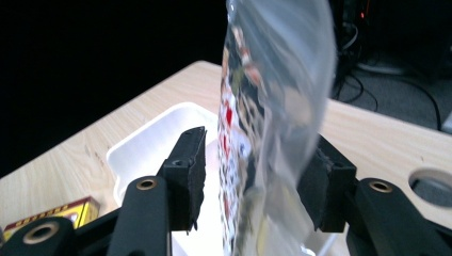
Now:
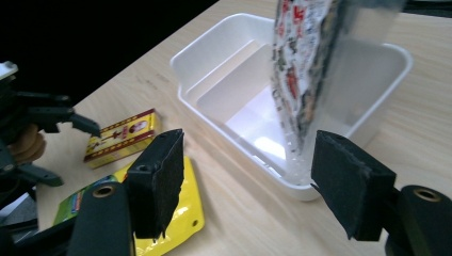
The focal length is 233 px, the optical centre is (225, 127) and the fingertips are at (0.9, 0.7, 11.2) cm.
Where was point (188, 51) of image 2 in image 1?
[129, 143]
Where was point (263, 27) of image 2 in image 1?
[211, 119]
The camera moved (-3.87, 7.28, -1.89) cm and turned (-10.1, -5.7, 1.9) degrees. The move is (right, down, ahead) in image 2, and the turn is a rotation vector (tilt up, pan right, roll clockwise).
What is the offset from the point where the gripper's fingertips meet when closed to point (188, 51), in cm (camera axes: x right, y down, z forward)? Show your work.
In image 1: (129, 143)
Lens distortion: small
Without the rotation = (129, 143) rotated by (10.1, 5.7, -1.9) degrees = (155, 105)
Parallax in y = 105 - 51 = 54 px
Pixels from centre = 105 - 127 = -22 px
Depth = (focal length × move down - pixels from centre × move ahead) / parallax = (233 × 7.28 - (-22) × (-1.89)) / 54 = (1696.24 - 41.58) / 54 = 1654.66 / 54 = 30.6 cm
Right of the camera ≈ -5.0 cm
Down from the camera ≈ -10.1 cm
From the fingertips = (right, down, depth) - fingertips = (-5.0, -10.1, 30.6) - (0.9, 0.7, 11.2) = (-5.9, -10.8, 19.4) cm
Would closing now pinch that exact spot? no
